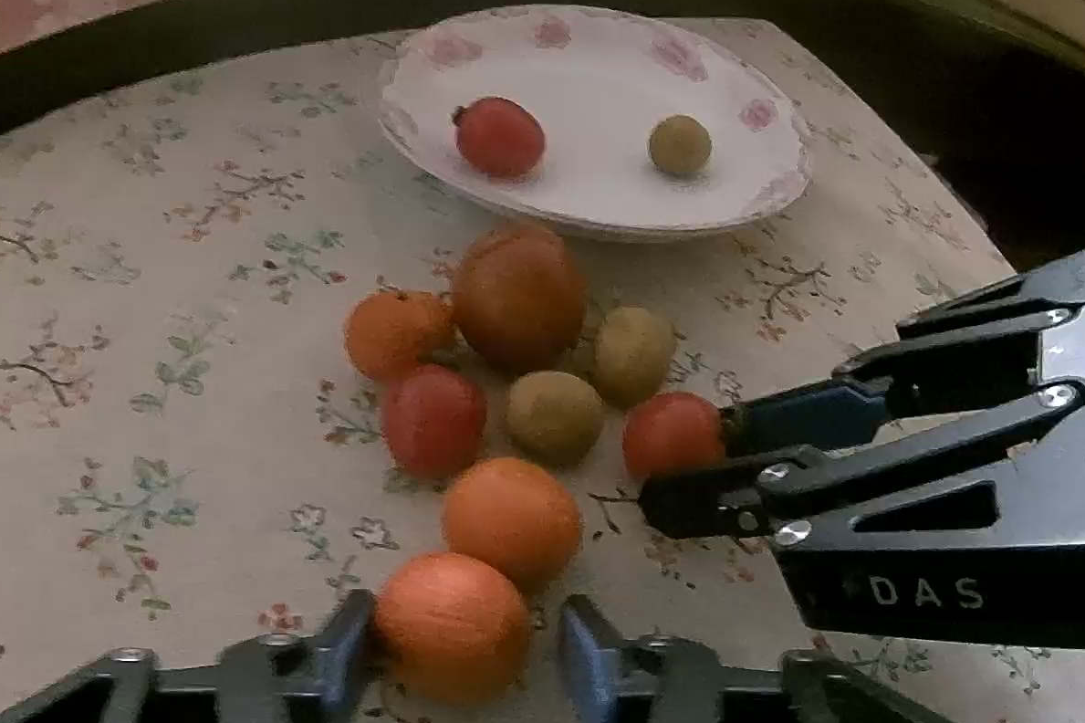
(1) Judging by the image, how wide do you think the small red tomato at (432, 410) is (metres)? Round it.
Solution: 0.03 m
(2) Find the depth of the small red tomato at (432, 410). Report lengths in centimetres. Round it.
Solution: 18 cm
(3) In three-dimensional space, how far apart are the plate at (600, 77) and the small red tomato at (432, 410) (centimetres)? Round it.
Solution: 22 cm
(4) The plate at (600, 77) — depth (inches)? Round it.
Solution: 12 in
